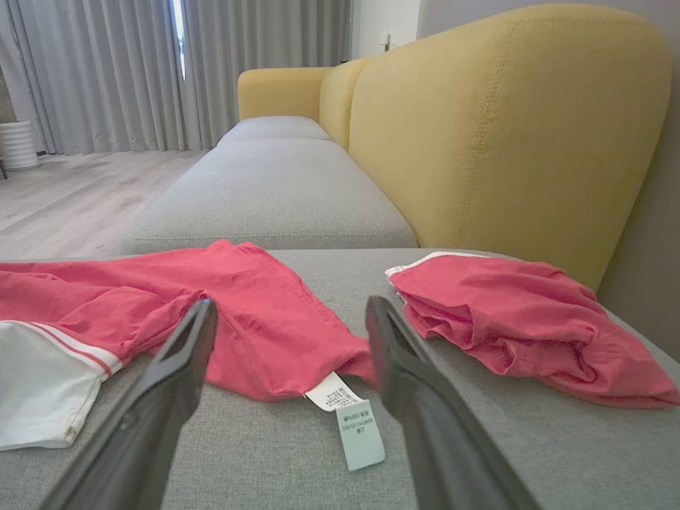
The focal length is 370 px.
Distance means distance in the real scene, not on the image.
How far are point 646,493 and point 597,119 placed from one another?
0.521 m

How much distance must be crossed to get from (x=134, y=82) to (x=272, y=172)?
10.485 ft

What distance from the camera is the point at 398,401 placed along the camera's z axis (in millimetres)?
80

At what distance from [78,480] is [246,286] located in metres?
0.296

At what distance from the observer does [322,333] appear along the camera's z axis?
26.3 cm

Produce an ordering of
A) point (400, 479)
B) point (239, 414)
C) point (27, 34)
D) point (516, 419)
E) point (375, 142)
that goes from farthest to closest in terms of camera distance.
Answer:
1. point (27, 34)
2. point (375, 142)
3. point (516, 419)
4. point (239, 414)
5. point (400, 479)

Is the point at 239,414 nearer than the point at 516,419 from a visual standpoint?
Yes

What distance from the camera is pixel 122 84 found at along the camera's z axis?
3.196 m

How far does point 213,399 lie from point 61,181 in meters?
2.819

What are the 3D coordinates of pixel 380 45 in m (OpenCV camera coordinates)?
(0.233, -1.254, 2.333)

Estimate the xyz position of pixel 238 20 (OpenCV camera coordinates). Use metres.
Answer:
(-0.873, -2.018, 3.169)

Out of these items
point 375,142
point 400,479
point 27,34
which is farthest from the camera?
point 27,34

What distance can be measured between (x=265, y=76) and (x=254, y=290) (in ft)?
8.663

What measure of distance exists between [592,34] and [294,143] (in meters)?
0.989

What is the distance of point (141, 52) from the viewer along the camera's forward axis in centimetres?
313.9

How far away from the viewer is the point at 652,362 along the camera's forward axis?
0.880 ft

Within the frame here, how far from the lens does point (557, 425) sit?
24.3 centimetres

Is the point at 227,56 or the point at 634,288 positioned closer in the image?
the point at 634,288

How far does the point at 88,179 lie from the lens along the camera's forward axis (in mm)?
2343

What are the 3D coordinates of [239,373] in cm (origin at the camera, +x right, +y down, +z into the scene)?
(-6.7, 8.0, 23.8)

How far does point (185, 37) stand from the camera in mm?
3151

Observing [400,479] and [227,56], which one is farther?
[227,56]

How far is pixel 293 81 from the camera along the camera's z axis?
2.600 m
